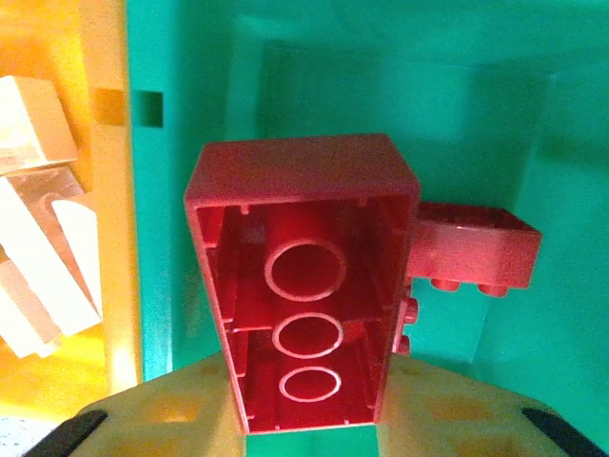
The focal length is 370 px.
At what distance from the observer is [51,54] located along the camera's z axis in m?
0.148

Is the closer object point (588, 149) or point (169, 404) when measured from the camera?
point (169, 404)

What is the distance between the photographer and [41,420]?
161mm

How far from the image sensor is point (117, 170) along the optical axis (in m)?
0.079

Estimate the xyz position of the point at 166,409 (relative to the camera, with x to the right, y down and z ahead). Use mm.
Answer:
(-27, 34, 71)

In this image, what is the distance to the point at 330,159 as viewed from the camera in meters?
0.058

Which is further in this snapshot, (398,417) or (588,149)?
(588,149)

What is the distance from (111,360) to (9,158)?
0.100 meters

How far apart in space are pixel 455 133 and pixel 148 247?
0.367 feet

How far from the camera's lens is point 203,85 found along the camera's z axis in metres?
0.088

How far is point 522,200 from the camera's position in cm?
13.7

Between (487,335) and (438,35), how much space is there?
11.6 cm

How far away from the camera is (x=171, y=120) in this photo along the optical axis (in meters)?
0.076

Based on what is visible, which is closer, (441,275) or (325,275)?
(325,275)

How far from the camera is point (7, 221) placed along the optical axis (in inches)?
5.43

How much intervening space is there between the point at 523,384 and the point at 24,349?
19.6 cm

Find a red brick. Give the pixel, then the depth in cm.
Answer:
(304, 286), 6.2 cm

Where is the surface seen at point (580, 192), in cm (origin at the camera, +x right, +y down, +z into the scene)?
(7.9, -1.1, 10.6)
